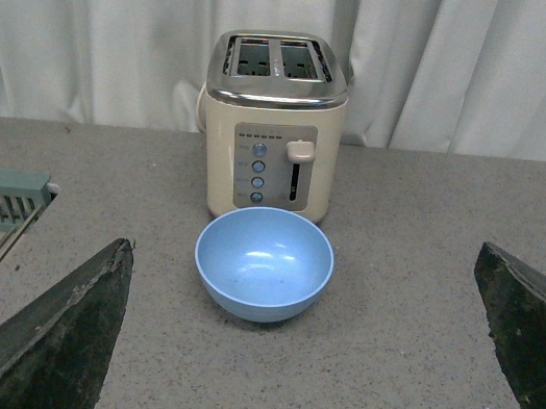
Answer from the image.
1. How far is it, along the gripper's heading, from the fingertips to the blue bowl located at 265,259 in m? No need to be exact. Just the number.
0.28
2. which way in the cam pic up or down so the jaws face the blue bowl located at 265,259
down
